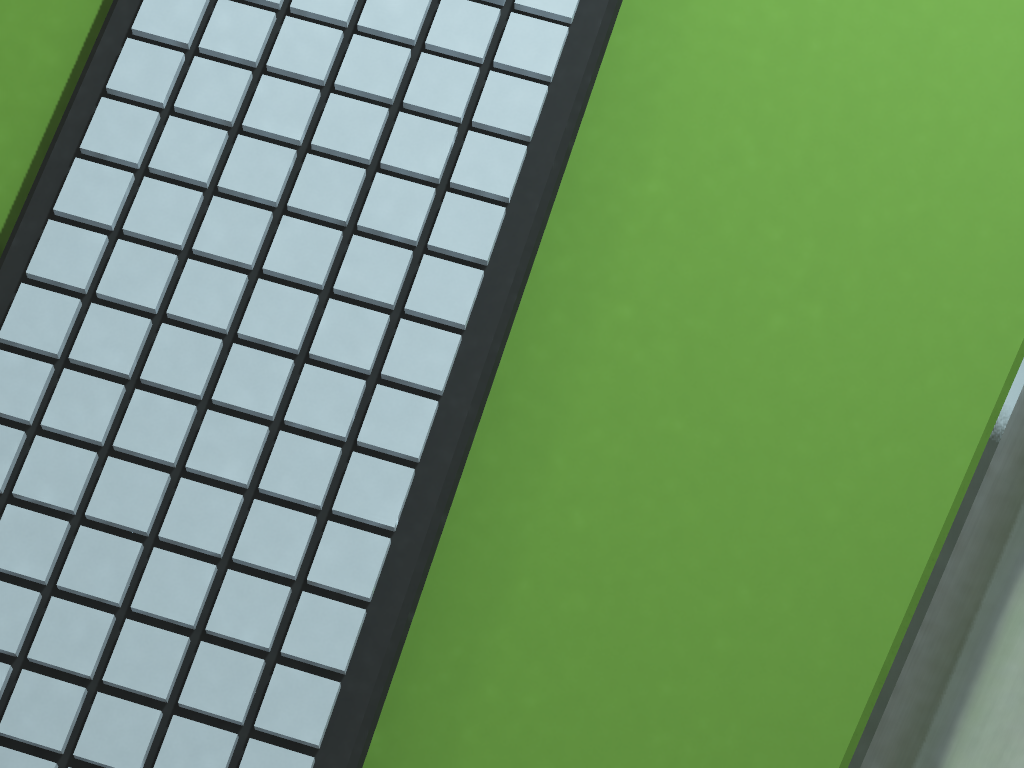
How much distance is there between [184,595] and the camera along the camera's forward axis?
1.946ft

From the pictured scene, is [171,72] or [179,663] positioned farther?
[171,72]

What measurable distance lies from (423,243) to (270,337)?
0.05 m

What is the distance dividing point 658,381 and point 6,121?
190 millimetres

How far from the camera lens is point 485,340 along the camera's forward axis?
625mm

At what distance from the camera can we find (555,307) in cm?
64.4

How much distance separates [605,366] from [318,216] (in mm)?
83

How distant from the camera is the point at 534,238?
2.094 feet

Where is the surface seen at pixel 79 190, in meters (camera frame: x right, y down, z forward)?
(-0.112, -0.050, 0.638)

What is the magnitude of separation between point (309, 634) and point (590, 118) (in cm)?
16.8

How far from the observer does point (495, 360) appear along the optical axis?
62.5 cm

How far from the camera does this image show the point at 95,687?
587mm

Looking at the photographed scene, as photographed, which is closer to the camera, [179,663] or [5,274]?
[179,663]

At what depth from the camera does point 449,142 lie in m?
0.64

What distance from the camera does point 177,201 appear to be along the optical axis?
63.7 cm

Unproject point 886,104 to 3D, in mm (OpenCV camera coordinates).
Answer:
(101, -76, 670)

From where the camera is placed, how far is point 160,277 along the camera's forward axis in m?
0.63

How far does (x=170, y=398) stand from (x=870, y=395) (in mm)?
178

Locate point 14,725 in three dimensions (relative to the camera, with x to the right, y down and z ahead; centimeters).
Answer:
(-11.7, 8.0, 58.0)

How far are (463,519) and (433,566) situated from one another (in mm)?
15
